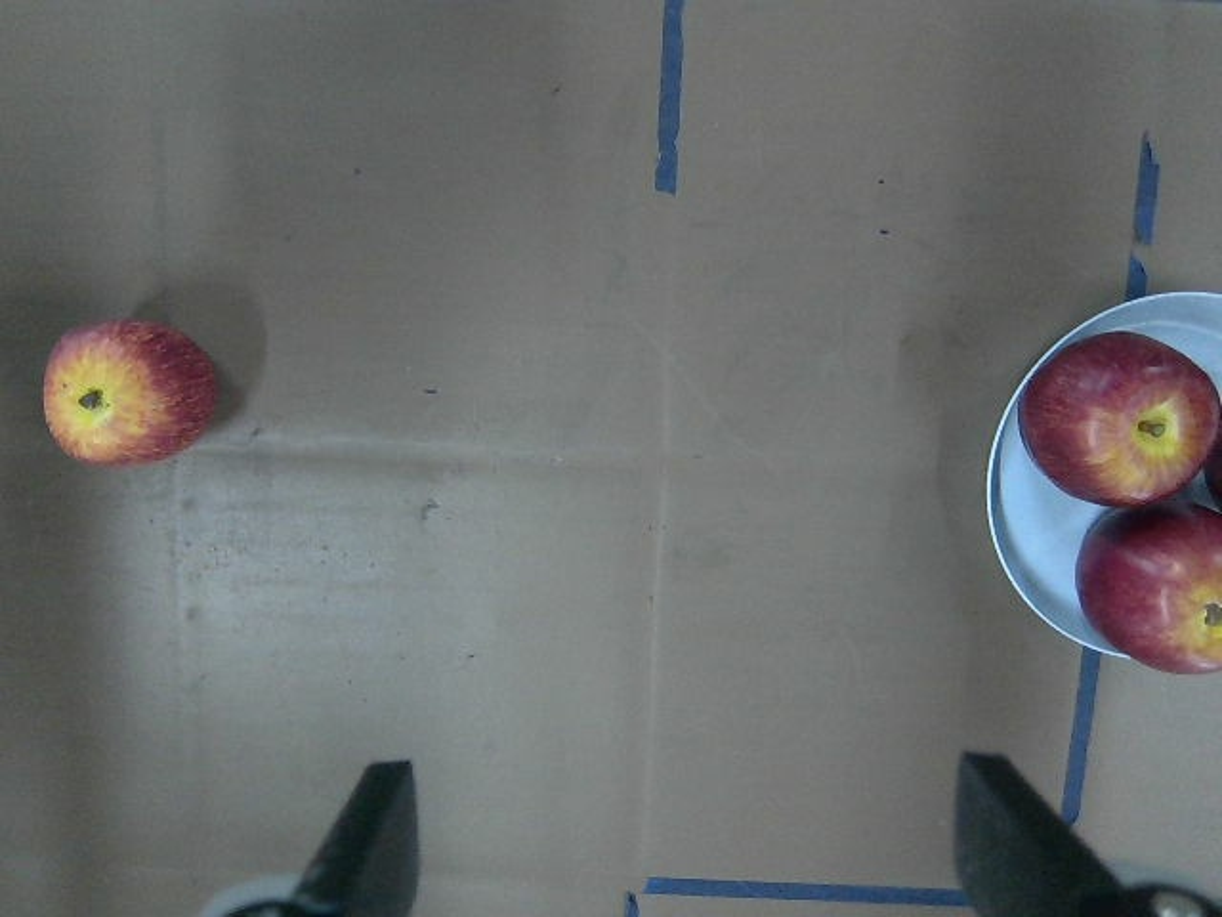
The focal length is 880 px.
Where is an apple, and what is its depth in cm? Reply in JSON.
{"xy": [128, 386], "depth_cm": 39.2}
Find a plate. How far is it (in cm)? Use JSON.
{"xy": [1037, 524], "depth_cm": 45.4}
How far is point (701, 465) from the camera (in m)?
0.455
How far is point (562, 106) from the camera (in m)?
0.430
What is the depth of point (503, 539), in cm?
46.2
